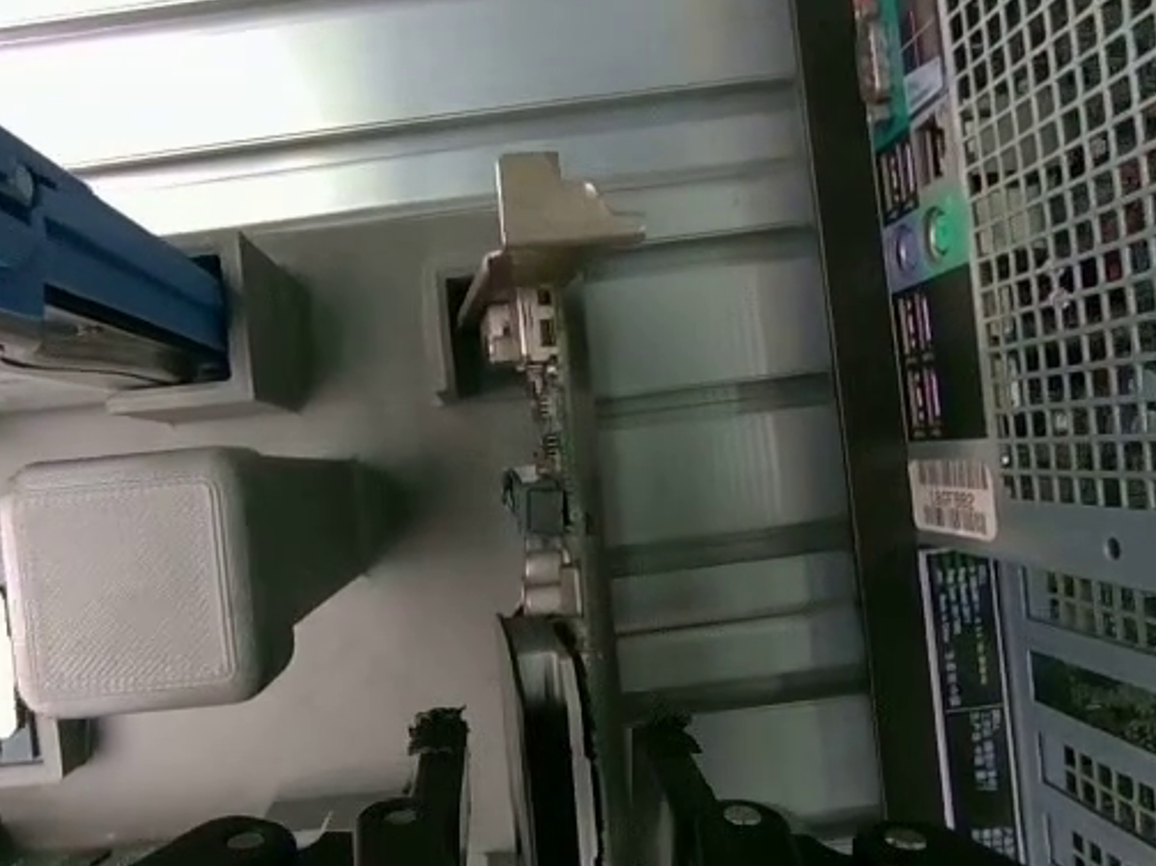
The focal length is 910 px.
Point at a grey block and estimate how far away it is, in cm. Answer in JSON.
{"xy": [150, 586], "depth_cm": 9.9}
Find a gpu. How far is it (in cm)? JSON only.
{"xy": [545, 538], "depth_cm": 17.0}
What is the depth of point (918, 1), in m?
0.191
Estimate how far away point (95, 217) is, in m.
0.137
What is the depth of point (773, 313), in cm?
24.0
